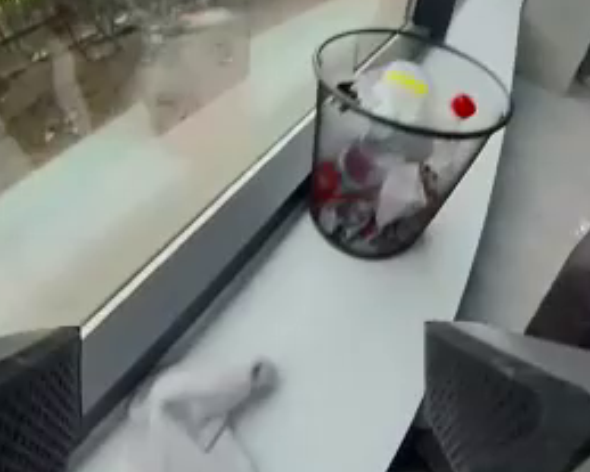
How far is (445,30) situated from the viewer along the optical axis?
0.848m

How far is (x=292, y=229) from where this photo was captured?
0.492 m

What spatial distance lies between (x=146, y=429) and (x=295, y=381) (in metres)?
0.166

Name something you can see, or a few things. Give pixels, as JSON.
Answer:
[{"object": "cloth", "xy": [206, 466]}, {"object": "bin", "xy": [399, 147]}]

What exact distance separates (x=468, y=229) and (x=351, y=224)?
230 mm

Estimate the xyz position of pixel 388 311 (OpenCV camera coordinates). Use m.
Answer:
(0.121, 0.099, 0.449)

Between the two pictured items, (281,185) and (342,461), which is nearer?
(342,461)

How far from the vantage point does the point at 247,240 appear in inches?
16.69

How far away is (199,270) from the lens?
0.397m

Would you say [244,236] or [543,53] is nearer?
[244,236]

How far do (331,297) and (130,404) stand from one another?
26.7 cm

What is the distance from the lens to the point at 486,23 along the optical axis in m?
1.025

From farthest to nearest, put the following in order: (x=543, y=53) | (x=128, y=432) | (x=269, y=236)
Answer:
(x=543, y=53) > (x=269, y=236) > (x=128, y=432)

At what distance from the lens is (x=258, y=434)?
1.160ft

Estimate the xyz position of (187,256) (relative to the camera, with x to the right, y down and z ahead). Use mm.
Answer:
(-127, 27, 403)

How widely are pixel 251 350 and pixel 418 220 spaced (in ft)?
0.822

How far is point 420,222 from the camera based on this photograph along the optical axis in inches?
16.75

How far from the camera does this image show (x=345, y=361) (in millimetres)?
407
